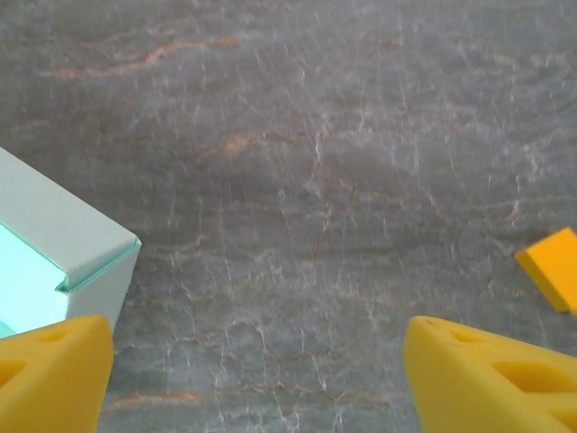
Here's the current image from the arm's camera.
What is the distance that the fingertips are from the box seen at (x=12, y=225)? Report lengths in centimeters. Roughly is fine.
10 cm
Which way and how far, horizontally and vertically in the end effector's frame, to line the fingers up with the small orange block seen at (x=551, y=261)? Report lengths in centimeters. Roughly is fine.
17 cm to the right; 7 cm down
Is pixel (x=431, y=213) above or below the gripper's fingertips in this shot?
above
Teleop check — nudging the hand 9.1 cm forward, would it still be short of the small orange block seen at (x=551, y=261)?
yep
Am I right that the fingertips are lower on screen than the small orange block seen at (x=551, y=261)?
yep
